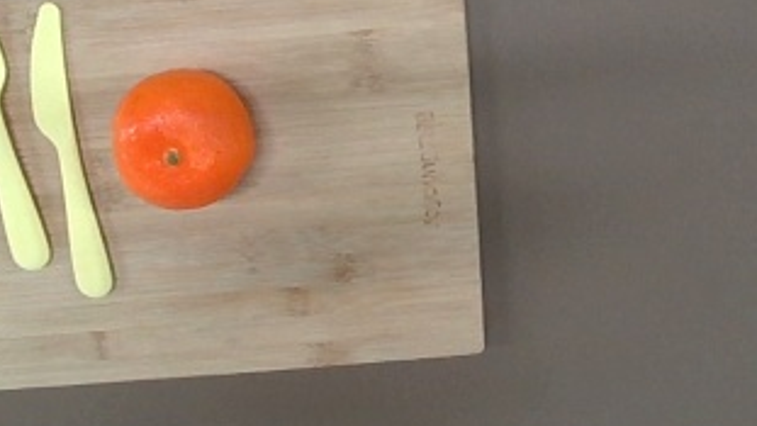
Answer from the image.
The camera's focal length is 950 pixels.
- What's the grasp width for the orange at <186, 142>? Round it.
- Approximately 0.07 m
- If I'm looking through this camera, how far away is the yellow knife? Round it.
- Approximately 0.53 m
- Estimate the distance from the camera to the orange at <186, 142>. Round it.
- Approximately 0.48 m
